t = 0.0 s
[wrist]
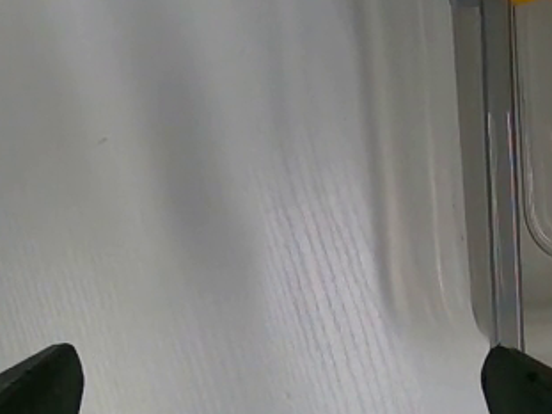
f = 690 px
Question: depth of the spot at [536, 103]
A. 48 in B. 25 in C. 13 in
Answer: C.

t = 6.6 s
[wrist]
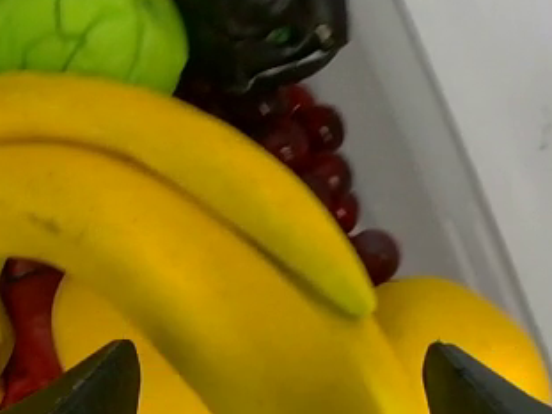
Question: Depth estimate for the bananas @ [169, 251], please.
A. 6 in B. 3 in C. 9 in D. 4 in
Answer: A.

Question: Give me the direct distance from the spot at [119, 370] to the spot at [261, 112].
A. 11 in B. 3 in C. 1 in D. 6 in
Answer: D.

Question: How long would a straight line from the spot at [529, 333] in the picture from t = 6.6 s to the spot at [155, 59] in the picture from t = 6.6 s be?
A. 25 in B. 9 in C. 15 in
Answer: B.

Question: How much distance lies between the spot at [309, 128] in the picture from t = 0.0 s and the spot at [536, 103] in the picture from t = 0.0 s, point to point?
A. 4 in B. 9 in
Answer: A.

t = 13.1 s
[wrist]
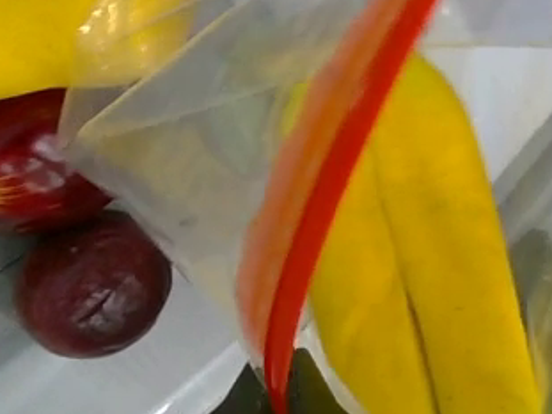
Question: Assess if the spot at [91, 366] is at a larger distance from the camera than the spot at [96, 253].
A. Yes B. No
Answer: A.

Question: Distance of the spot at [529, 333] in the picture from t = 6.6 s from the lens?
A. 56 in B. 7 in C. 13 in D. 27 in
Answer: C.

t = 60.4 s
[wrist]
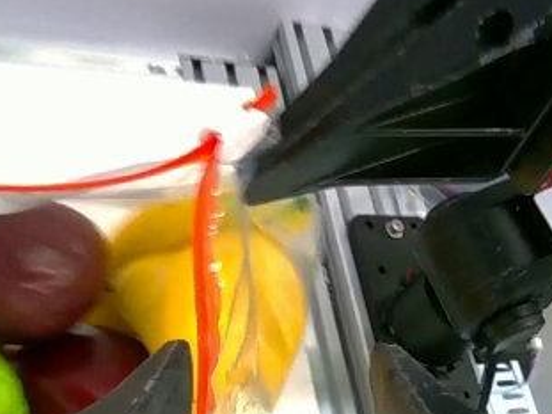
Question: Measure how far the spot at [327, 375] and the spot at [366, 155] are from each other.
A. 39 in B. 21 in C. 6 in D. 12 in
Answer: D.

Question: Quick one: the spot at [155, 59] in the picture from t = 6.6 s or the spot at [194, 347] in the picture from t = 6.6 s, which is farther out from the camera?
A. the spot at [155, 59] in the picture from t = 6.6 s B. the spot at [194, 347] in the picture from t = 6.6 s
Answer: A.

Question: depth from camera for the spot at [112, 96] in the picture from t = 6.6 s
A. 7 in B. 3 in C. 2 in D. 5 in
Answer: A.

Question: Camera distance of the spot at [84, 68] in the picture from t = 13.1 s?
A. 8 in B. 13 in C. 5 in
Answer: A.

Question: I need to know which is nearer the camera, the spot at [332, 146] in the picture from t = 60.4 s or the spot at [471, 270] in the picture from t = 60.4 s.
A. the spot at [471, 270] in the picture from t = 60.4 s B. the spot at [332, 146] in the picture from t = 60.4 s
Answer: B.

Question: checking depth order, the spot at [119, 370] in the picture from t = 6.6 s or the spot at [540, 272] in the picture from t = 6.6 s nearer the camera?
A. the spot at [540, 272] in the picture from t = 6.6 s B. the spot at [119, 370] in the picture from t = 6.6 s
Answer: B.

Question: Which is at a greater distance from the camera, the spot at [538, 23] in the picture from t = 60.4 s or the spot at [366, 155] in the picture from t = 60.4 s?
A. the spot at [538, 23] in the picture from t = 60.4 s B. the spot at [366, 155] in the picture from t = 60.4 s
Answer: B.

